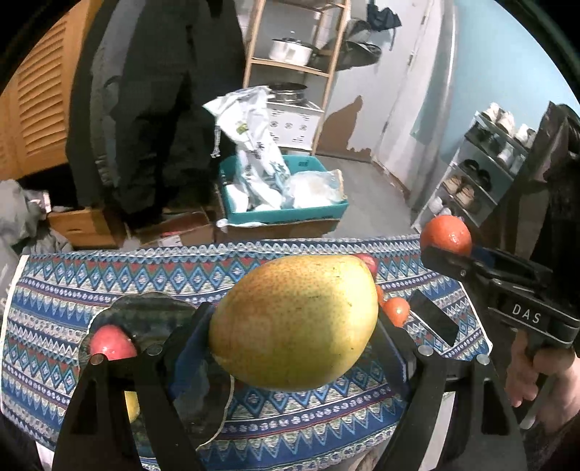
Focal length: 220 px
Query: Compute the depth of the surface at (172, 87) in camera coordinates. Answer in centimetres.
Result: Looks like 36.0 cm.
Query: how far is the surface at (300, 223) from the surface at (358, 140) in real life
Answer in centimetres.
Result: Estimated: 146.3 cm.
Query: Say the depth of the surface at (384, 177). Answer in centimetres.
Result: Roughly 173.7 cm.
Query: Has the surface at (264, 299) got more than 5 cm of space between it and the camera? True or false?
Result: True.
